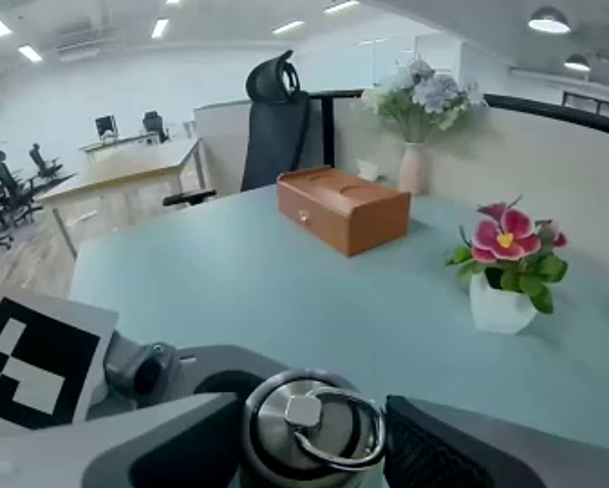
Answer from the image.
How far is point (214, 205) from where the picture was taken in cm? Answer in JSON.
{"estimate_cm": 68.8}

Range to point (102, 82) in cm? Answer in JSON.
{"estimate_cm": 376.5}

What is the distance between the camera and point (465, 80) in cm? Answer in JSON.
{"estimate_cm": 47.0}

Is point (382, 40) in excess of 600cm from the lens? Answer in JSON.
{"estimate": false}

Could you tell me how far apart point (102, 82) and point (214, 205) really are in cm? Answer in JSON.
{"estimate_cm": 524.6}

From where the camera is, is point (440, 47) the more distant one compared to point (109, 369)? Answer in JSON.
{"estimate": true}

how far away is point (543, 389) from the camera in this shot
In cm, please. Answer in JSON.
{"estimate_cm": 20.1}

